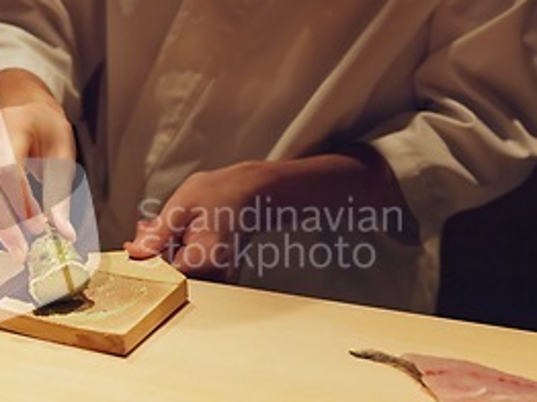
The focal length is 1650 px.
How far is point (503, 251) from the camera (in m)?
2.03
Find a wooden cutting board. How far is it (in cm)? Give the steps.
Pixel: (103, 306)
Opposite edges: (1, 329), (185, 286)
Apparent size = √((185 − 1)² + (329 − 286)²) = 189 px
Physical size ≈ 16.1 cm
Distance from the camera = focal length × physical size / apparent size = 1650 × 16.1 / 189 = 140.6 cm
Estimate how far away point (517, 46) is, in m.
1.60
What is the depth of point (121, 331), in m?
1.36
